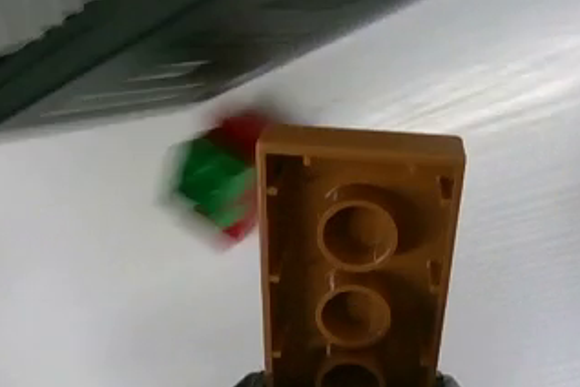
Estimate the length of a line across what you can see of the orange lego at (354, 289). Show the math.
Actual span ≈ 3.2 cm
Opposite edges: (263, 285), (445, 294)
Span in the image = √((445 − 263)² + (294 − 285)²) = 182 px
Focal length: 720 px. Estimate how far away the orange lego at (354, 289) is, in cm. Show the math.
Depth = focal length × actual span ÷ span in the image = 720 × 3.2 ÷ 182 = 12.7 cm
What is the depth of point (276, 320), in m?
0.133
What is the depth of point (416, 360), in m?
0.136
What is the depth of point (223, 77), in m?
0.308
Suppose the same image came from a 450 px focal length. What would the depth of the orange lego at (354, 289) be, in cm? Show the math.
Depth = focal length × actual span ÷ span in the image = 450 × 3.2 ÷ 182 = 7.9 cm
